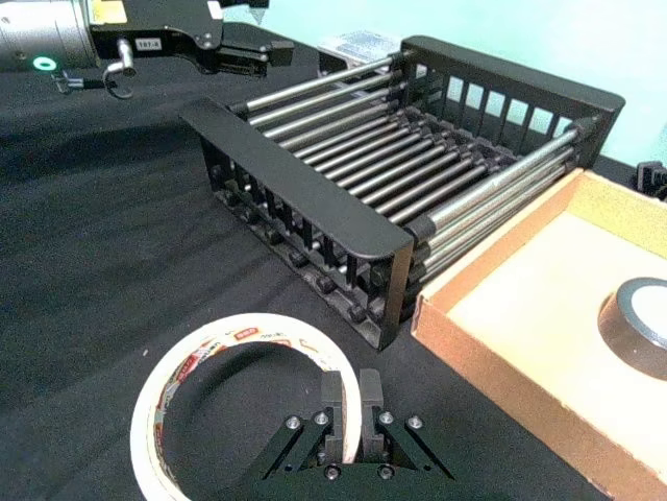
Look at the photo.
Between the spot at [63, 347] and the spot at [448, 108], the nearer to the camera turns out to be the spot at [63, 347].
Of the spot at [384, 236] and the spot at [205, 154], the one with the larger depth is the spot at [205, 154].
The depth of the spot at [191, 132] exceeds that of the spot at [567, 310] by 0.192 m.
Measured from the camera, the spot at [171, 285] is 0.294 m away.
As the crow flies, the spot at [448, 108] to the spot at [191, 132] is 0.312 m.
